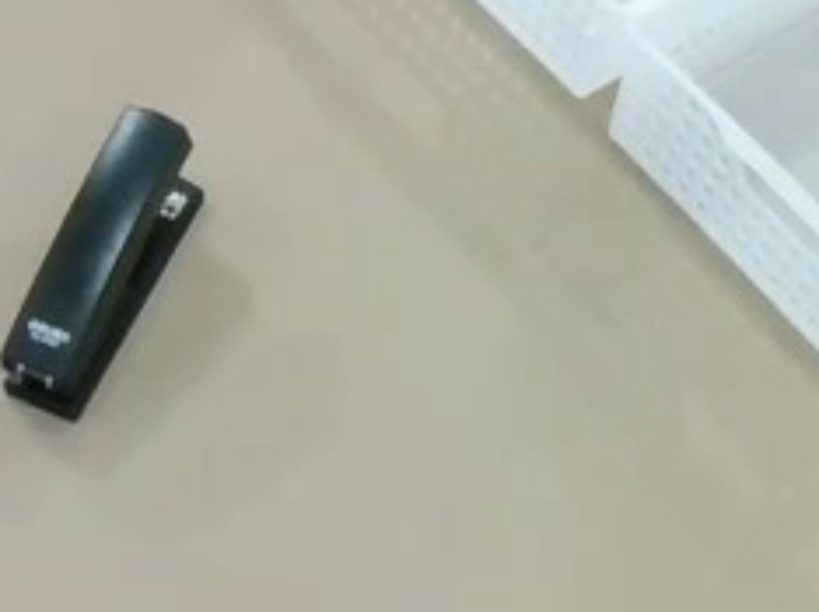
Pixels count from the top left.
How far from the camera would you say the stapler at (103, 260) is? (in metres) 0.462m
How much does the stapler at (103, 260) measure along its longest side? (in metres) 0.121m
